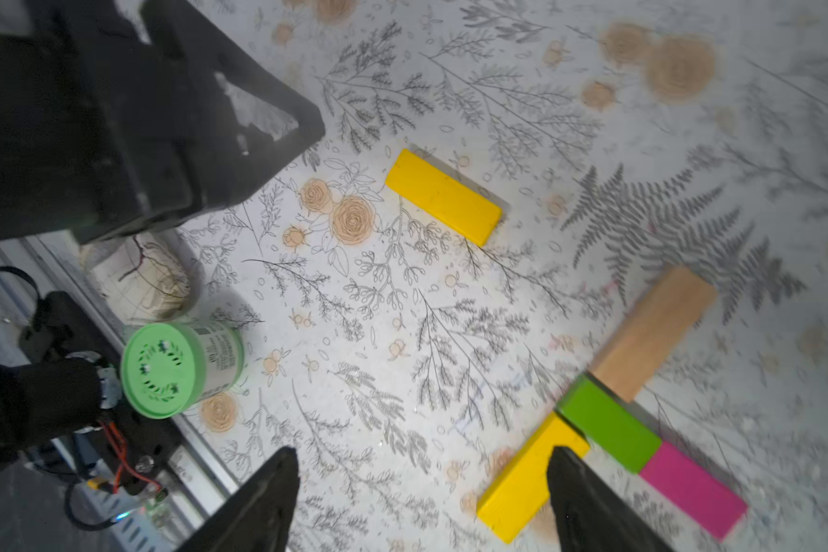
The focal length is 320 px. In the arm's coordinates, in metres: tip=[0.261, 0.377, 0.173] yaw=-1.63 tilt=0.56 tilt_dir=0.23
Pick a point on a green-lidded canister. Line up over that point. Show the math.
Green-lidded canister: at (166, 367)
Where the gripper would land: (460, 368)
Error right in the image ≈ -0.220 m
Error up in the image ≈ 0.000 m
Image right, in the arm's axes = (cos(yaw), sin(yaw)) = (cos(-1.63), sin(-1.63)) = (-0.059, -0.998)
Image up, in the arm's axes = (-sin(yaw), cos(yaw)) = (0.998, -0.059)
Move = error right × image right + error up × image up = -0.220 × (-0.059, -0.998) + 0.000 × (0.998, -0.059) = (0.013, 0.220) m
Target = tip + move = (0.261, 0.377) + (0.013, 0.220) = (0.274, 0.597) m
Length of the move = √(0.013² + 0.220²) = 0.220 m
Lined up before the move (within 0.02 m)? 0.220 ≥ 0.02, so no
